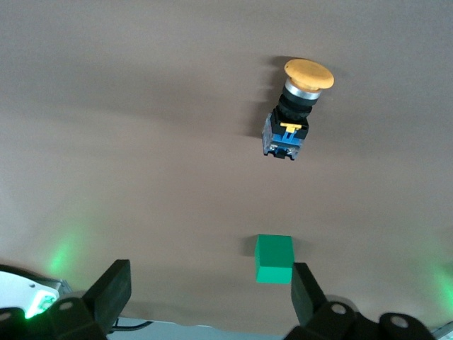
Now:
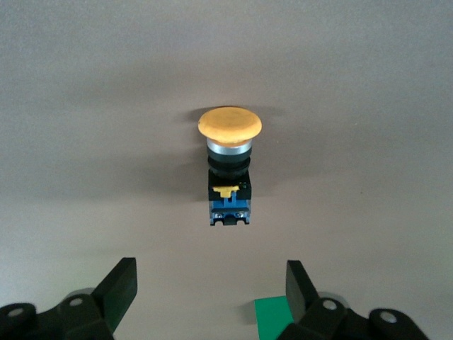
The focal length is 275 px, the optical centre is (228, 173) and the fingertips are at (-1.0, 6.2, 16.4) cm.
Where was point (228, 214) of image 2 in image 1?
[280, 148]
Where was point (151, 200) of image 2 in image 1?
[211, 127]
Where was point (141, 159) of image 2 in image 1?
[217, 87]
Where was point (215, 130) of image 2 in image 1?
[302, 75]
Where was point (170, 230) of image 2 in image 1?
[217, 157]
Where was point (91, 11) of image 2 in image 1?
out of view
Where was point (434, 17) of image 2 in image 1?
out of view
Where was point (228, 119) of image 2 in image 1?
[310, 69]
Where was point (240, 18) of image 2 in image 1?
out of view
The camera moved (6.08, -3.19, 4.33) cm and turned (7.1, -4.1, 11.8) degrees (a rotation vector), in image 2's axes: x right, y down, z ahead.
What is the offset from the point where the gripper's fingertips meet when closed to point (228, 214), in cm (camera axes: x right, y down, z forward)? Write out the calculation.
In image 1: (280, 148)
Lens distortion: small
Corrected for the turn = (280, 148) rotated by (-7.1, 4.1, -11.8) degrees = (297, 170)
Shift in x = 297 − 228 = 69 px
Pixels from centre = 297 − 228 = 69 px
Depth = (focal length × move right − pixels from centre × move ahead) ÷ shift = (275 × 6.08 − 69 × 4.33) ÷ 69 = (1672 − 298.77) ÷ 69 = 1373.23 ÷ 69 = 19.9 cm
Right of the camera = (x − centre x) × depth ÷ focal length = (228 − 228) × 19.9 ÷ 275 = 0.0 cm
Down from the camera = (y − centre y) × depth ÷ focal length = (214 − 173) × 19.9 ÷ 275 = 3.0 cm
From the fingertips = (right, down, depth) − fingertips = (0.0, 3.0, 19.9) − (-1.0, 6.2, 16.4) = (1.0, -3.2, 3.5) cm
Between the fingers? no
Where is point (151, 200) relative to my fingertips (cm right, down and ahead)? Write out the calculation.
In image 1: (211, 127)
Lens distortion: small
Corrected for the turn = (211, 127) rotated by (-7.1, 4.1, -11.8) degrees = (225, 164)
Shift in x = 225 − 151 = 74 px
Pixels from centre = 225 − 228 = -3 px
Depth = (focal length × move right − pixels from centre × move ahead) ÷ shift = (275 × 6.08 − (-3) × 4.33) ÷ 74 = (1672 − (-12.99)) ÷ 74 = 1684.99 ÷ 74 = 22.8 cm
Right of the camera = (x − centre x) × depth ÷ focal length = (151 − 228) × 22.8 ÷ 275 = -6.4 cm
Down from the camera = (y − centre y) × depth ÷ focal length = (200 − 173) × 22.8 ÷ 275 = 2.2 cm
From the fingertips = (right, down, depth) − fingertips = (-6.4, 2.2, 22.8) − (-1.0, 6.2, 16.4) = (-5.4, -4.0, 6.4) cm
Between the fingers? no
